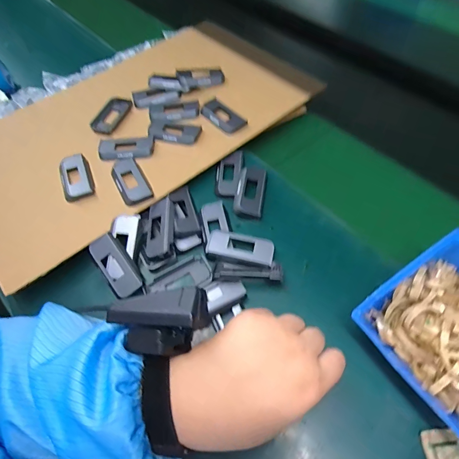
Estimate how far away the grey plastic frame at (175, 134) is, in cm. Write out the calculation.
Edge pixels: (148, 129), (199, 135)
Actual span ≈ 7.3 cm
Apparent span = √((199 - 148)² + (135 - 129)²) = 51 px
Focal length ≈ 330 px
Depth = focal length × actual span / apparent span = 330 × 7.3 / 51 = 47.2 cm
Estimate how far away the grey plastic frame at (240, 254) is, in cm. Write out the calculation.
Edge pixels: (207, 241), (274, 255)
Actual span ≈ 7.7 cm
Apparent span = √((274 - 207)² + (255 - 241)²) = 68 px
Depth = focal length × actual span / apparent span = 330 × 7.7 / 68 = 37.4 cm
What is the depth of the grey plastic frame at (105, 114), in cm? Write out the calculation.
Edge pixels: (125, 99), (97, 133)
Actual span ≈ 6.7 cm
Apparent span = √((125 - 97)² + (133 - 99)²) = 44 px
Depth = focal length × actual span / apparent span = 330 × 6.7 / 44 = 50.2 cm
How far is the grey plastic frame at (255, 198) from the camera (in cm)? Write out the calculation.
Edge pixels: (253, 167), (246, 217)
Actual span ≈ 6.5 cm
Apparent span = √((253 - 246)² + (217 - 167)²) = 50 px
Depth = focal length × actual span / apparent span = 330 × 6.5 / 50 = 42.9 cm
